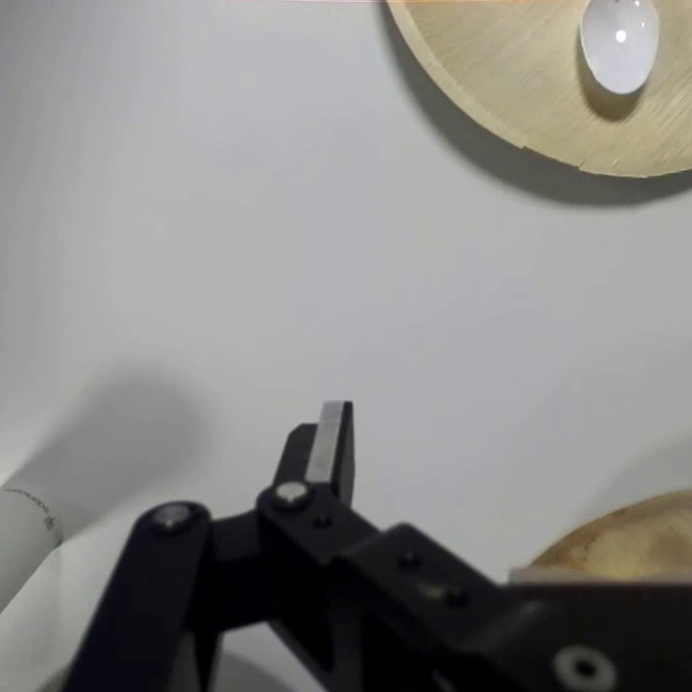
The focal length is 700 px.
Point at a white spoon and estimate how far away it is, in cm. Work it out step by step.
Position in the image: (621, 48)
Edges: (581, 48), (656, 48)
Apparent size = 656 - 581 = 75 px
Actual size ≈ 3.7 cm
Depth = focal length × actual size / apparent size = 700 × 3.7 / 75 = 34.5 cm
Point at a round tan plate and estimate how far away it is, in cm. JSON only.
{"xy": [659, 532], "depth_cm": 42.6}
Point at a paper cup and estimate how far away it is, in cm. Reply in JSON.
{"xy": [1, 548], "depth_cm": 41.1}
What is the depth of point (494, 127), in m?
0.355
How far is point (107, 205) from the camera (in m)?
0.397
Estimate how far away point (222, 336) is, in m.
0.414
